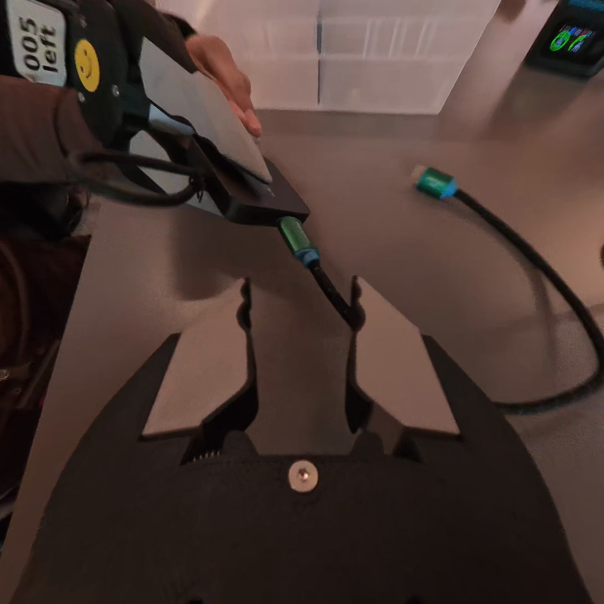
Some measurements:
depth order point (520, 294) vs point (387, 139) - farther: point (387, 139)
point (409, 35) observed depth: 21.9cm
lens-to-point (490, 27) distance: 33.3cm
depth of point (293, 520): 4.4cm
distance from camera to point (280, 8): 21.2cm
point-to-point distance point (280, 8)–point (490, 27): 31.4cm
depth of point (121, 270): 22.9cm
